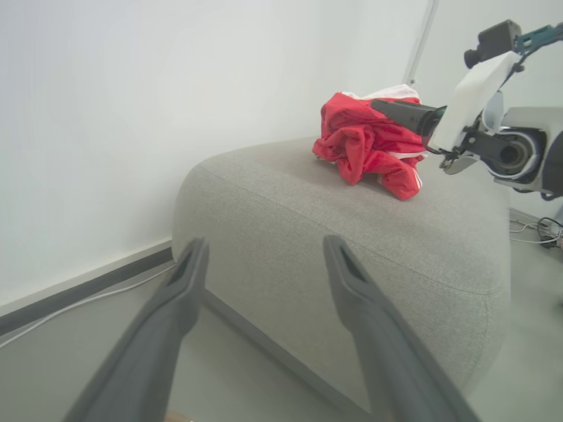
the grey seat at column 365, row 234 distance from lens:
38 cm.
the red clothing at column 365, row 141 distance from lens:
44 cm.
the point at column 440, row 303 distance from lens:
32 cm.
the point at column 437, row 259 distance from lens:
35 cm.
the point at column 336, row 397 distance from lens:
43 cm.
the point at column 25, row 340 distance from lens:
49 cm.
